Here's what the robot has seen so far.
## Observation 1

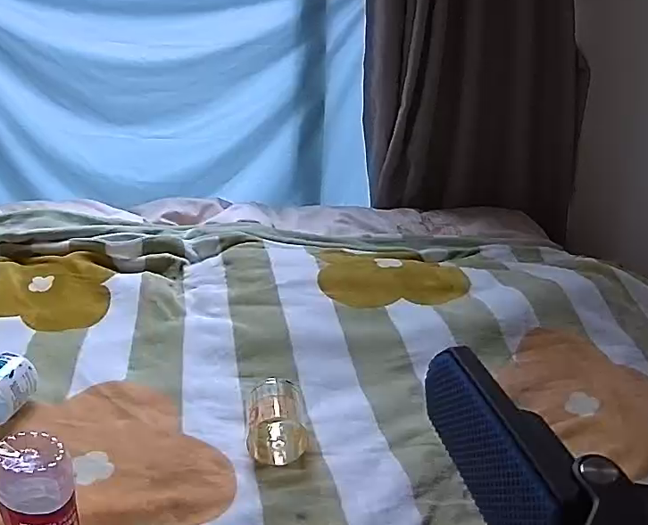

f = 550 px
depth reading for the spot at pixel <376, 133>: 1.29m
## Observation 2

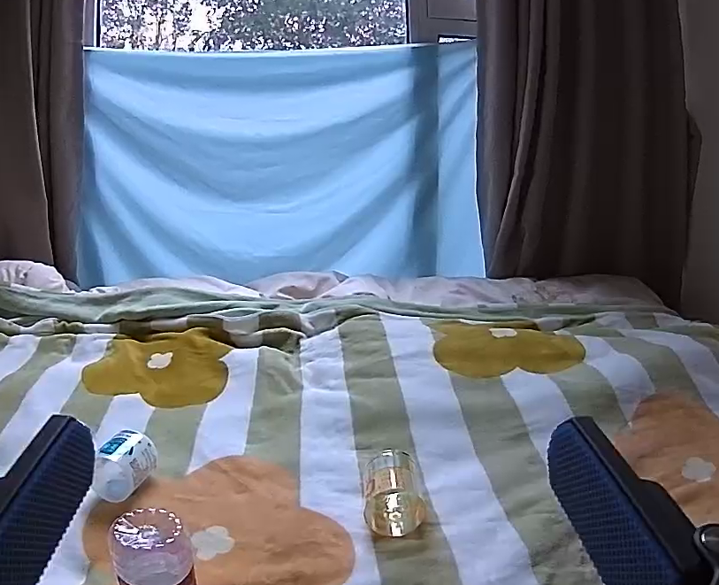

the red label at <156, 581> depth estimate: 0.32m
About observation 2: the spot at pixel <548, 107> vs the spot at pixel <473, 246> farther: the spot at pixel <473, 246>
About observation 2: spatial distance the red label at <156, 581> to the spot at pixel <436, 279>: 0.94m
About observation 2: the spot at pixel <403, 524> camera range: 0.49m
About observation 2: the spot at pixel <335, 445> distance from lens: 0.64m
